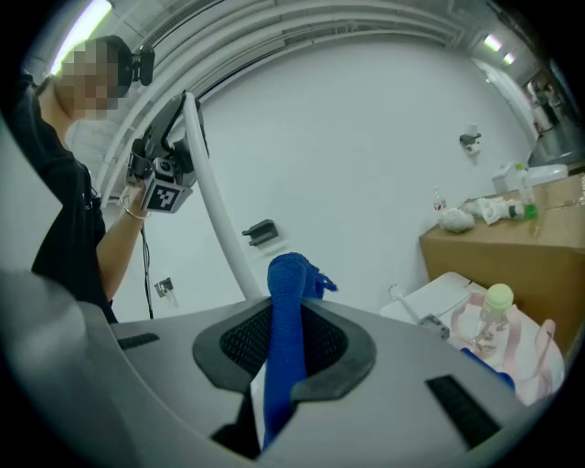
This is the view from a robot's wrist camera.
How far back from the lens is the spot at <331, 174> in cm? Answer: 74.1 cm
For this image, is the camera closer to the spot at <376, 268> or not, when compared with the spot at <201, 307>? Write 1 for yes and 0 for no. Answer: 1
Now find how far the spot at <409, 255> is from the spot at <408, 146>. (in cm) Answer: 67.7 cm
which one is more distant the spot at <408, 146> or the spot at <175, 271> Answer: the spot at <175, 271>
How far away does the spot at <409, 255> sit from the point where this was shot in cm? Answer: 63.9 cm
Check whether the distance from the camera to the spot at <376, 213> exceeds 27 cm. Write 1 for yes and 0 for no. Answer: 1
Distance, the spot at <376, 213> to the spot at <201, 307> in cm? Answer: 143.1 cm
